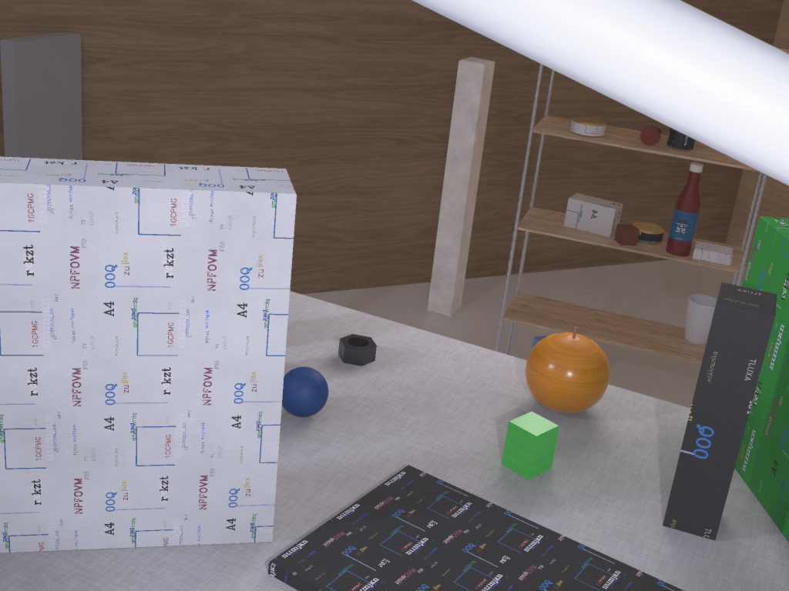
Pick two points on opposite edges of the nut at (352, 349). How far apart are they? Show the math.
True size: about 3.6 cm
Edge pixels: (339, 347), (375, 353)
Apparent size = sqrt((375 - 339)^2 + (353 - 347)^2) = 36 px
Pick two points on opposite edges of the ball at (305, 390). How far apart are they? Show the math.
True size: about 4.1 cm
Edge pixels: (305, 367), (305, 416)
Apparent size = 416 - 367 = 49 px
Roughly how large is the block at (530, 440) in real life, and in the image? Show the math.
True size: about 5.2 cm
Edge pixels: (524, 476), (535, 413)
Apparent size = sqrt((535 - 524)^2 + (476 - 413)^2) = 64 px
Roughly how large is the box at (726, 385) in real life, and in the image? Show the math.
True size: about 19.2 cm
Edge pixels: (691, 533), (750, 288)
Apparent size = sqrt((750 - 691)^2 + (533 - 288)^2) = 252 px
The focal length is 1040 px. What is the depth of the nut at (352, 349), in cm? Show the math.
Depth = focal length * true size / apparent size = 1040 * 3.6 / 36 = 104.0 cm
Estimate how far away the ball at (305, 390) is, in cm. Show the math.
Depth = focal length * true size / apparent size = 1040 * 4.1 / 49 = 87.0 cm
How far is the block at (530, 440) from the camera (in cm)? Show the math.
Depth = focal length * true size / apparent size = 1040 * 5.2 / 64 = 84.5 cm
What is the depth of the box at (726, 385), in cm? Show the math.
Depth = focal length * true size / apparent size = 1040 * 19.2 / 252 = 79.2 cm
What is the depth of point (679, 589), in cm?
70.7
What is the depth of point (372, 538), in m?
0.72
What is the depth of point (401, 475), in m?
0.80
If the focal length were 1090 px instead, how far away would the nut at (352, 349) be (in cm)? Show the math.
Depth = focal length * true size / apparent size = 1090 * 3.6 / 36 = 109.0 cm
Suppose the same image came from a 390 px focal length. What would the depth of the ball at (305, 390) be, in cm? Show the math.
Depth = focal length * true size / apparent size = 390 * 4.1 / 49 = 32.6 cm
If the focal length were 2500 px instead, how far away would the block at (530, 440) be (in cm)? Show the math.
Depth = focal length * true size / apparent size = 2500 * 5.2 / 64 = 203.1 cm
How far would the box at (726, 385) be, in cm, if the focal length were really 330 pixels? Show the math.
Depth = focal length * true size / apparent size = 330 * 19.2 / 252 = 25.1 cm
